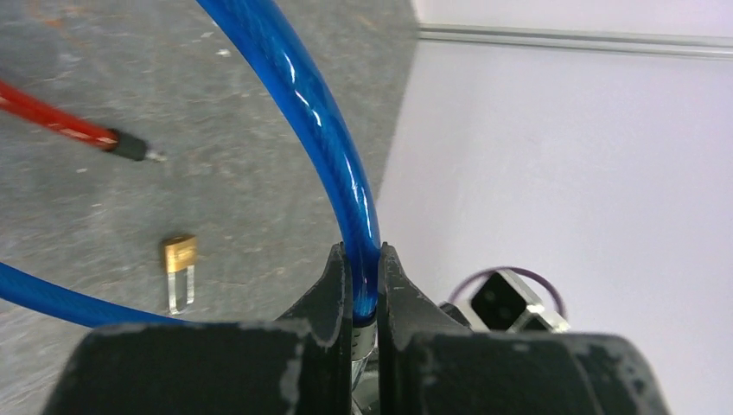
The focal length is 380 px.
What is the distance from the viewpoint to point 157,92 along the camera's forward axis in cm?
28.0

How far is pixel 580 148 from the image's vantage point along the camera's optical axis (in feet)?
2.418

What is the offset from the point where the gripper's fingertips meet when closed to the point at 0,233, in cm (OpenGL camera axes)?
(-20.9, 0.5, -6.1)

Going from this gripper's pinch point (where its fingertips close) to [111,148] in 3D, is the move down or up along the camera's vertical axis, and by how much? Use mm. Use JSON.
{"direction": "up", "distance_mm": 58}

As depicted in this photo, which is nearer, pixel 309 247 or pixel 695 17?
pixel 309 247

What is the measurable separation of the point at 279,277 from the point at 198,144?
0.743ft

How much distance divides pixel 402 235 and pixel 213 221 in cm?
50.4

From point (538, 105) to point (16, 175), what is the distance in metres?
0.806

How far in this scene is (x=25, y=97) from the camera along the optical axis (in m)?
0.200

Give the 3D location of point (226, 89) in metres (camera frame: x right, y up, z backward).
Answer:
(-0.135, 0.110, -0.343)

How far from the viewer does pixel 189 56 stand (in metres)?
0.299

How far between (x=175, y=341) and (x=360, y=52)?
1.970ft

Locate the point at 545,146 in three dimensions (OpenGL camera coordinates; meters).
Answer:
(0.351, 0.127, -0.757)

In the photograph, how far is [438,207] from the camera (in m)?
0.802

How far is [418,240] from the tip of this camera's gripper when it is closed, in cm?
66.4

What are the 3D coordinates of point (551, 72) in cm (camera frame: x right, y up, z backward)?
(37.1, 28.5, -77.4)

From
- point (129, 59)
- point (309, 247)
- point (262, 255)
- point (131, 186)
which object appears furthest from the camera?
point (309, 247)

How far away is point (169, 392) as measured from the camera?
3.0cm

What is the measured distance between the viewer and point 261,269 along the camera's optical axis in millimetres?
453

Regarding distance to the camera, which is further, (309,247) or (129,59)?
(309,247)

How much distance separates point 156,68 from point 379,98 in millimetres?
455

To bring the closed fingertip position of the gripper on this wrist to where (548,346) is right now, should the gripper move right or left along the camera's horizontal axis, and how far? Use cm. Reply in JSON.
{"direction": "right", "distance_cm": 1.8}

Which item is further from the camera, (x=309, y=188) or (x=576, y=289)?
(x=576, y=289)

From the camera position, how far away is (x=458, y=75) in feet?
2.726

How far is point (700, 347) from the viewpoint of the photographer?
635 mm

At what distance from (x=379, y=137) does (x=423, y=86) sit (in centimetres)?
21.2

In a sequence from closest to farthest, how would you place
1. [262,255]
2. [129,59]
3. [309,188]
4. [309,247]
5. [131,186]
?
[129,59], [131,186], [262,255], [309,188], [309,247]
